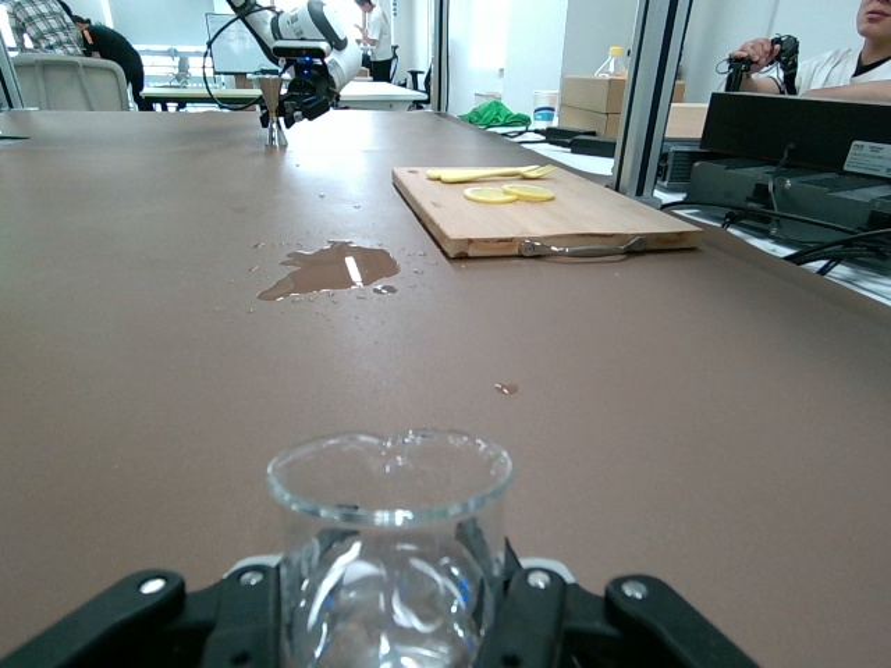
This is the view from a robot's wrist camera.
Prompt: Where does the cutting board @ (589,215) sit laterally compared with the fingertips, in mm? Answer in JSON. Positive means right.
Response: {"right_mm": 151}

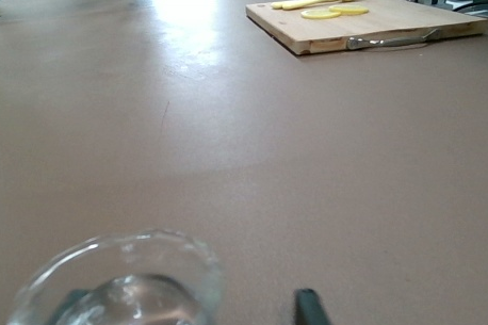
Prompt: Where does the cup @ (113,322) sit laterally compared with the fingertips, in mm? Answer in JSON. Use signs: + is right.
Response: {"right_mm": -26}

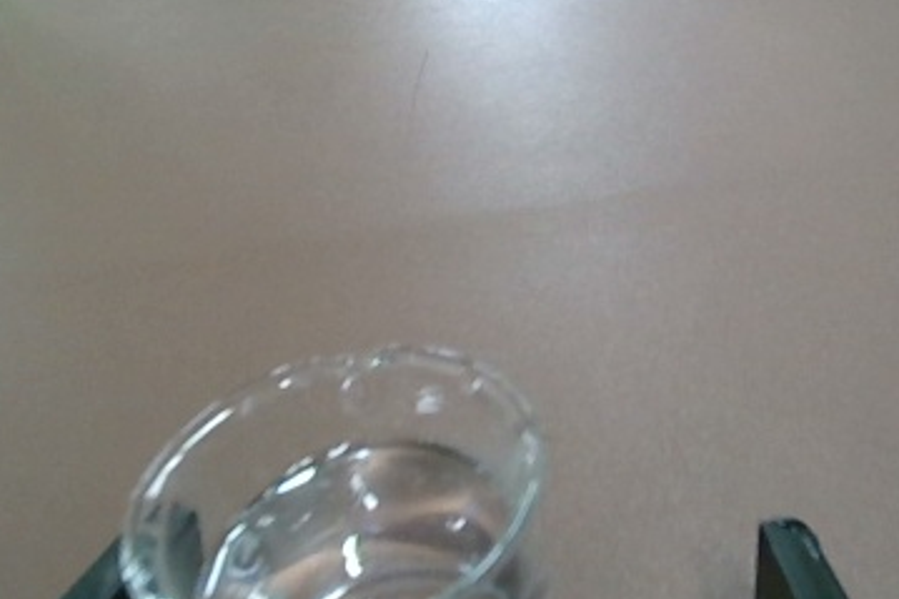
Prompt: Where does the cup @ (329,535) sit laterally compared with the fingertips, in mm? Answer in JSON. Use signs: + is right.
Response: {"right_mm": -27}

